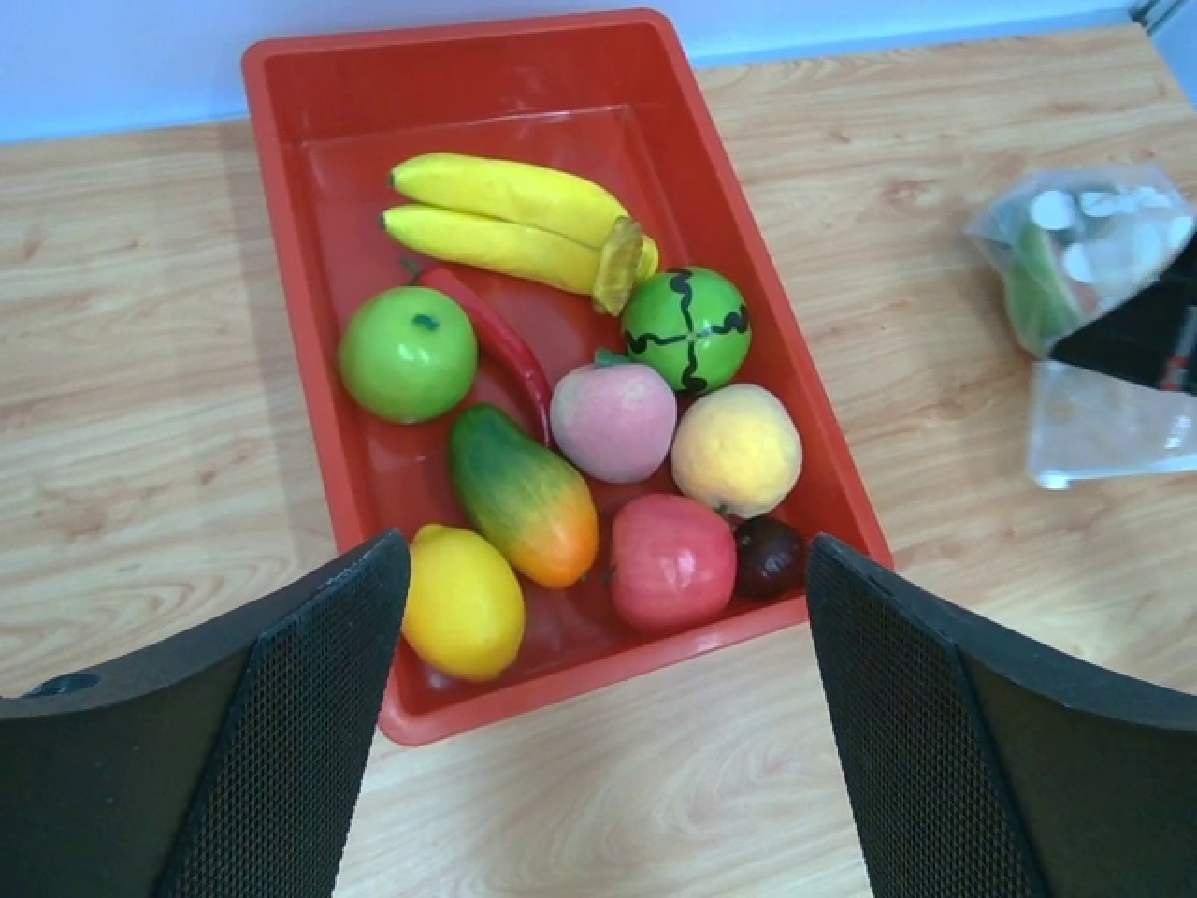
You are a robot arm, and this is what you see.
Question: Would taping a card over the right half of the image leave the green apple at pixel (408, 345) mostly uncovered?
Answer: yes

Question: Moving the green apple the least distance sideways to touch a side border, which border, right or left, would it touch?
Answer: left

